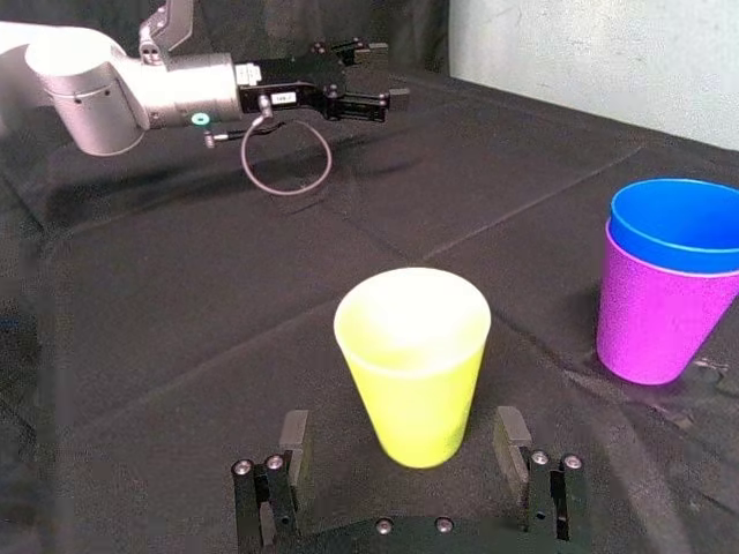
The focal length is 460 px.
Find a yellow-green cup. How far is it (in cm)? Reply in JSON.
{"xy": [411, 326], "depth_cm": 21.9}
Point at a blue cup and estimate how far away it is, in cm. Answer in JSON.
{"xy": [676, 224], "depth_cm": 23.6}
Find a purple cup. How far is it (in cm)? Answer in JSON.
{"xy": [661, 312], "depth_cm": 20.4}
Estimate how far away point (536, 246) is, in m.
0.35
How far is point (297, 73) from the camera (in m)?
0.40
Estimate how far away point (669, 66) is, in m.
0.70
